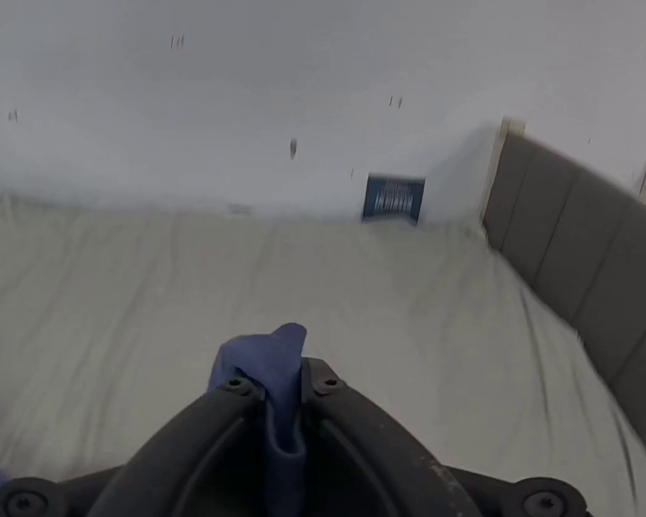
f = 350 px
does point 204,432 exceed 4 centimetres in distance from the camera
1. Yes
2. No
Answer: 1.
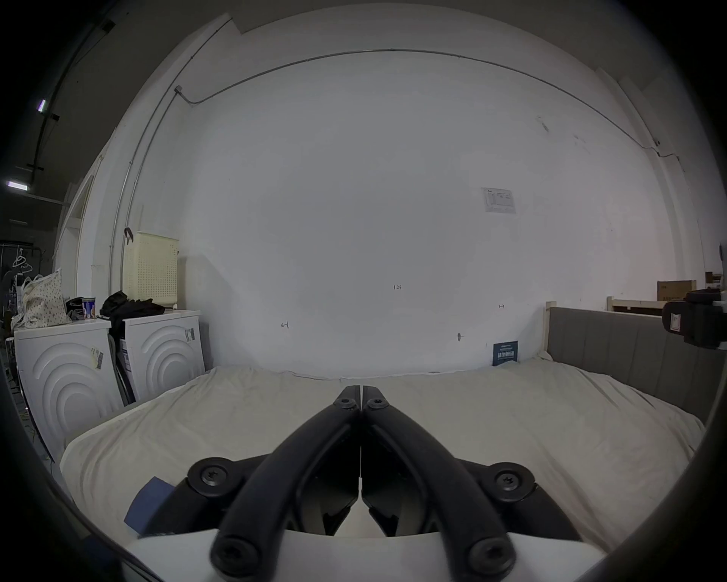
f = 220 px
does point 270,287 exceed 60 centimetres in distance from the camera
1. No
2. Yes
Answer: 2.
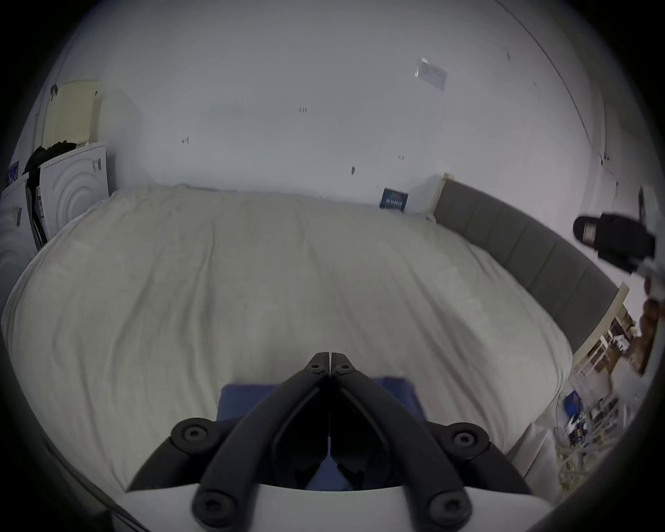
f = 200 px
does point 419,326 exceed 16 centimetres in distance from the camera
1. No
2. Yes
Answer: 2.
